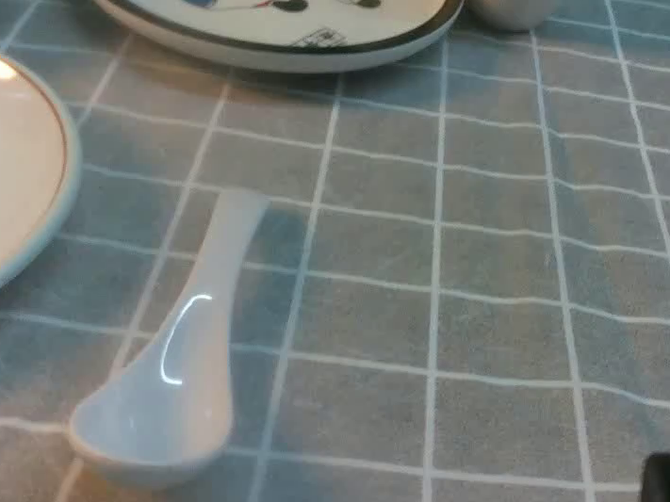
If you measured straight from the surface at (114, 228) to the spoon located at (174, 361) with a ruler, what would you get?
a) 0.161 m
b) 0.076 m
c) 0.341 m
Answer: b)
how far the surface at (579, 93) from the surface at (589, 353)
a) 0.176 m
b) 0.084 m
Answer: a)
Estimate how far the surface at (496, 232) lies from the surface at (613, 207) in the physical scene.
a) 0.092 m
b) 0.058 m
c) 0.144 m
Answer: b)
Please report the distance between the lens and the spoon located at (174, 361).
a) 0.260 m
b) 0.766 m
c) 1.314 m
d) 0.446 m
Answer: a)
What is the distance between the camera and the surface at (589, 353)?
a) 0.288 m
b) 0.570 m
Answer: a)
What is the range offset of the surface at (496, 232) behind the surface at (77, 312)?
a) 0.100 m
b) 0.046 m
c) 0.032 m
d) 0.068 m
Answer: b)
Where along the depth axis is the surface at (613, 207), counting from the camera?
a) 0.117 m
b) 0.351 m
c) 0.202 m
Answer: b)
